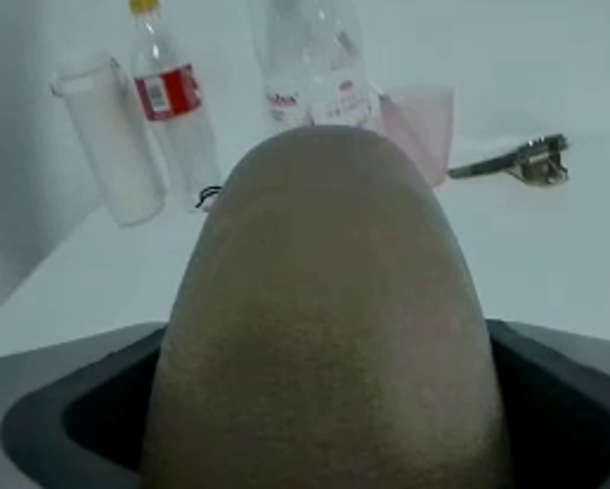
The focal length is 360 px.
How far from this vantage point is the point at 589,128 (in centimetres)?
36.5

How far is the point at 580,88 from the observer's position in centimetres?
33.4

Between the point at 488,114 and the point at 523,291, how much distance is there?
23.1 cm

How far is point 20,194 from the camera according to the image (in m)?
0.52

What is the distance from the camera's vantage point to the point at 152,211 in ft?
1.43

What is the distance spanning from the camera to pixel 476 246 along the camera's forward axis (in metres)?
0.30

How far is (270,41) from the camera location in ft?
0.85

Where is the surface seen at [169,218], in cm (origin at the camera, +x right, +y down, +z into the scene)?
(-16.6, -2.7, 42.9)

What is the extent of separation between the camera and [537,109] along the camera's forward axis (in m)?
0.36

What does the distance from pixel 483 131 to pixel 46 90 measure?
58.0 centimetres

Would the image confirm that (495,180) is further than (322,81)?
Yes

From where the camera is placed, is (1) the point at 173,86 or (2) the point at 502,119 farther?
(2) the point at 502,119

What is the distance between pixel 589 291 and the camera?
0.767 ft

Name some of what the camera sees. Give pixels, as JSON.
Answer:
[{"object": "tan case", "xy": [320, 400]}]

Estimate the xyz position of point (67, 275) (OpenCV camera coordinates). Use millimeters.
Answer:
(-263, 45, 374)

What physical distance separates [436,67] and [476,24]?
6.6 cm

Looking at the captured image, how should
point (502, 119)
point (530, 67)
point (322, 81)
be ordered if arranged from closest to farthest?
point (322, 81)
point (530, 67)
point (502, 119)

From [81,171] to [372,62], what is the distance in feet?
1.41
